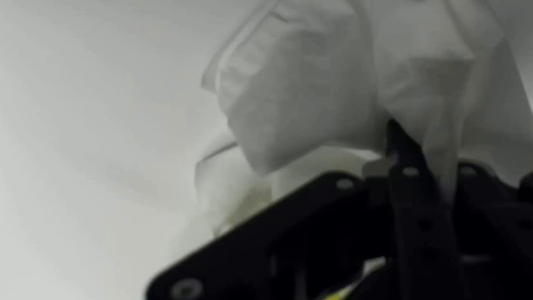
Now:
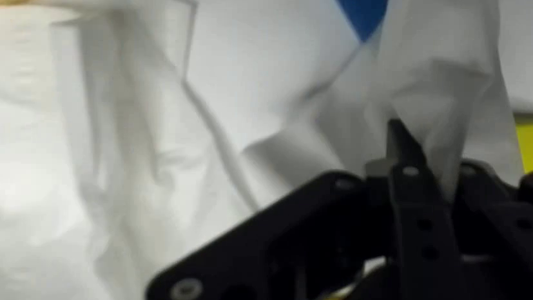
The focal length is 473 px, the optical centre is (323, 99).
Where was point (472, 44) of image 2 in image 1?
moved
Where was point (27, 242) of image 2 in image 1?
out of view
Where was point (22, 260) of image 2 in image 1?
out of view
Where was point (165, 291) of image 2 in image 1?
on the gripper
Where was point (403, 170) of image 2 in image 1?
on the gripper
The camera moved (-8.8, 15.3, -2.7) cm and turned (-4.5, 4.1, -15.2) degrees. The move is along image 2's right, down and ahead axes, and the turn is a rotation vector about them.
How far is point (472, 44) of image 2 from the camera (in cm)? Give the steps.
Same point in image 1: it moved, so can't triangulate
Estimated depth ~ 15.0 cm
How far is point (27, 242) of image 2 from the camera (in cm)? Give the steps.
Same point in image 1: out of view, so can't triangulate
Estimated depth ~ 22.7 cm
